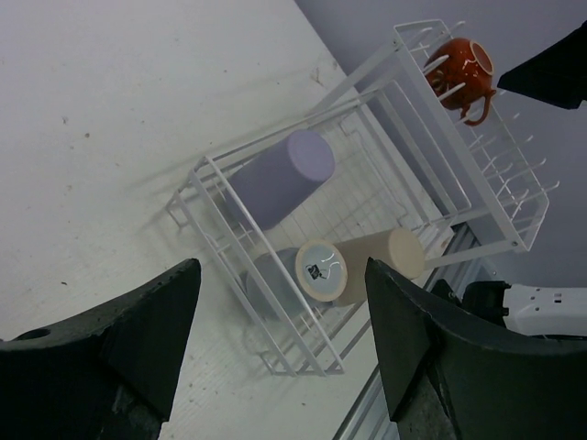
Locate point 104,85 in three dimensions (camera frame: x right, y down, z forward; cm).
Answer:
(-24.7, -17.4, 44.8)

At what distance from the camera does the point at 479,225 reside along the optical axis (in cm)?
81.6

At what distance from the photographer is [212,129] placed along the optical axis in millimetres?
521

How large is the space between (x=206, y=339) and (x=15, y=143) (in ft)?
0.97

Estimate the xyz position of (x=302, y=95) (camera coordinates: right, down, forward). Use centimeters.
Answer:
(0.5, -23.4, 65.8)

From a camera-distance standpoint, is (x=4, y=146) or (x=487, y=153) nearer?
(x=4, y=146)

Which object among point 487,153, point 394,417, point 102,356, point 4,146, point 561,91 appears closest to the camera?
point 102,356

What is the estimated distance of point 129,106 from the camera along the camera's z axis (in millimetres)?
458

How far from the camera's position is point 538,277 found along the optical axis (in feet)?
2.57

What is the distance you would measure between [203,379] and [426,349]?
1.226 ft

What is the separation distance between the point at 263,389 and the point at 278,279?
6.41 inches

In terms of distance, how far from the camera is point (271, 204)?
40.2 centimetres

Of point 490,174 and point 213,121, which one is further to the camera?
point 490,174

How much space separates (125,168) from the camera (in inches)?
16.89

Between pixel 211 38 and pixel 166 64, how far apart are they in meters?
0.11

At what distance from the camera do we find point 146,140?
45.6cm

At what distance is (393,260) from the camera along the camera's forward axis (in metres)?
0.38

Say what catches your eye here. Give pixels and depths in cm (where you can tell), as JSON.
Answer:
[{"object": "lavender tumbler", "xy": [280, 179], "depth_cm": 37.0}, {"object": "blue-grey cup", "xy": [280, 269], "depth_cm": 34.4}, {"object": "beige tumbler", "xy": [385, 259]}]
